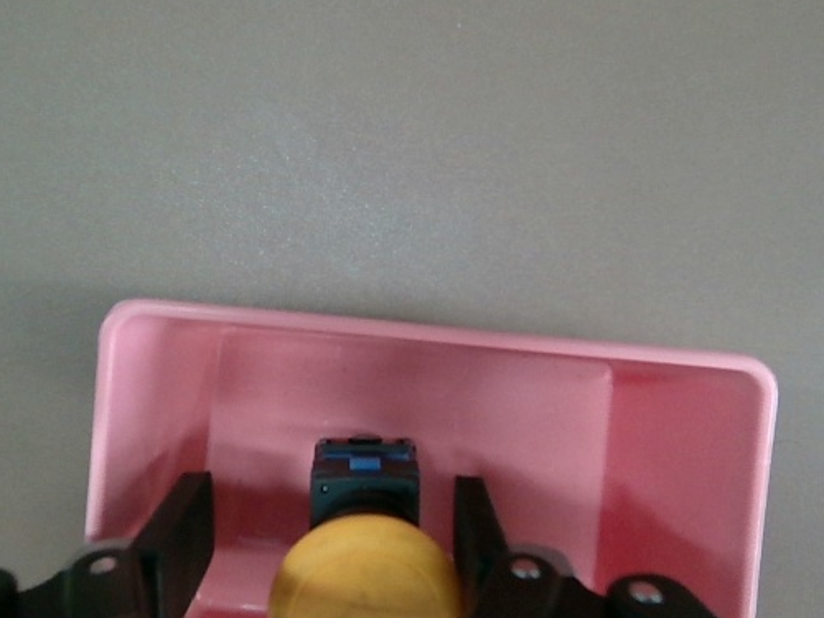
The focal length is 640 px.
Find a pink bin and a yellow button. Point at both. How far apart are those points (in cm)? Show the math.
Pink bin: at (623, 455), depth ≈ 19.4 cm
Yellow button: at (366, 590), depth ≈ 12.2 cm
Gap across the image ≈ 7.7 cm
Depth gap = 19.4 − 12.2 = 7.2 cm
Straight-line distance = √(gap across the image² + depth gap²) = √(7.7² + 7.2²) = 10.5 cm
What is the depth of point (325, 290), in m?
0.20
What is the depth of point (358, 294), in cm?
20.4
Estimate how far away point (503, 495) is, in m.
0.20
